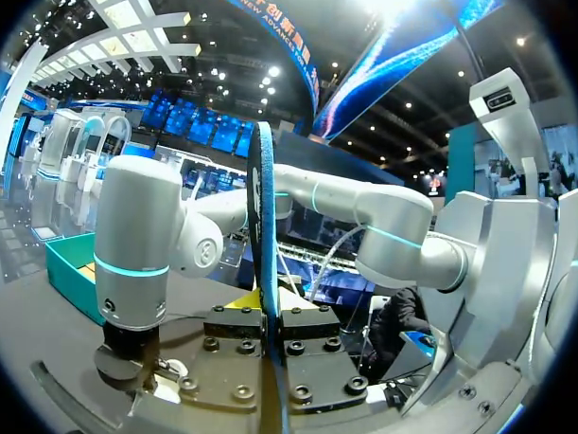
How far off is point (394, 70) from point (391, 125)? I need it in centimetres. approximately 266.8 centimetres
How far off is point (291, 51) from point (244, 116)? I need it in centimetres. approximately 347.4 centimetres
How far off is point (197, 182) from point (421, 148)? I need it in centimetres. approximately 747.1 centimetres
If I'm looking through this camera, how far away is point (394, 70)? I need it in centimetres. approximately 271.8 centimetres
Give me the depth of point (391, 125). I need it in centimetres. approximately 515.8 centimetres
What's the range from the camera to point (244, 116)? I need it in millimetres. approximately 6058 millimetres
